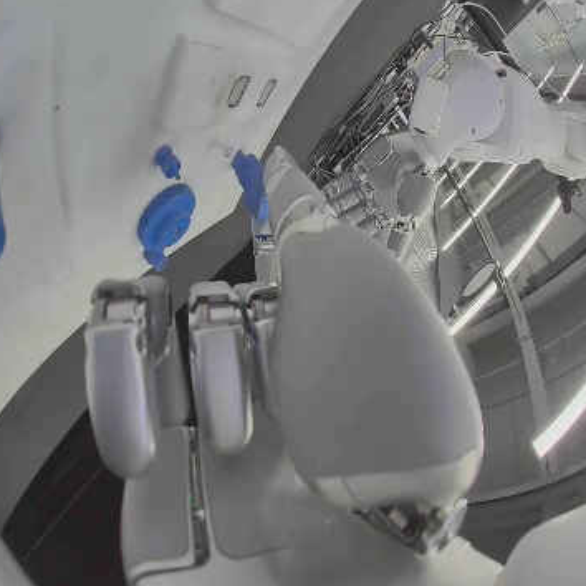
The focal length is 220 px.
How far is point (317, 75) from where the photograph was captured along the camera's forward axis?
218mm

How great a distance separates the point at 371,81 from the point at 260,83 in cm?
42.1

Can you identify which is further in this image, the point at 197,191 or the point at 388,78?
the point at 388,78

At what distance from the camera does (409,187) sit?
8.65 inches

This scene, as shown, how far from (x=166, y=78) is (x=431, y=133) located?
0.23 metres

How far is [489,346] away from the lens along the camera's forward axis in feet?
8.17

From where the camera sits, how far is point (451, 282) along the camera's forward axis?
3237mm

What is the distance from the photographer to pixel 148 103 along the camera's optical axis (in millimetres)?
92

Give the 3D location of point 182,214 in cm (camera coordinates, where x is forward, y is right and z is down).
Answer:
(19.0, -10.4, -5.6)

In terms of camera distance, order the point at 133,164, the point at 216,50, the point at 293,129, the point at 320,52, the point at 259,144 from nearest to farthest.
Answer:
the point at 216,50 < the point at 133,164 < the point at 320,52 < the point at 259,144 < the point at 293,129

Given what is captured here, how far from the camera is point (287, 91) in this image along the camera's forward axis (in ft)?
0.63

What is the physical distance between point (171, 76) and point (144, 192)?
0.260 feet

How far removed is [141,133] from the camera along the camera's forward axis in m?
0.10

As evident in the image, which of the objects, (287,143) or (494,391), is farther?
(494,391)

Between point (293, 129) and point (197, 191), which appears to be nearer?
point (197, 191)

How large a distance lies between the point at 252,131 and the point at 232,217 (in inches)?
7.61

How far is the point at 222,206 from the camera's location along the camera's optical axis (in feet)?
0.98

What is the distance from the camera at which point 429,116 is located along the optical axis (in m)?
0.16

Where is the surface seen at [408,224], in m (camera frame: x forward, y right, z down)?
(0.218, 0.126, -0.058)

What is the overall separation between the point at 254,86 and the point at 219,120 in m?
0.04

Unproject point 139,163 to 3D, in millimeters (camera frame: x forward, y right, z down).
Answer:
(120, -105, -65)

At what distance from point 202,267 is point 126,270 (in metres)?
0.26

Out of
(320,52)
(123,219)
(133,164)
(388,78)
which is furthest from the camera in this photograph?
(388,78)
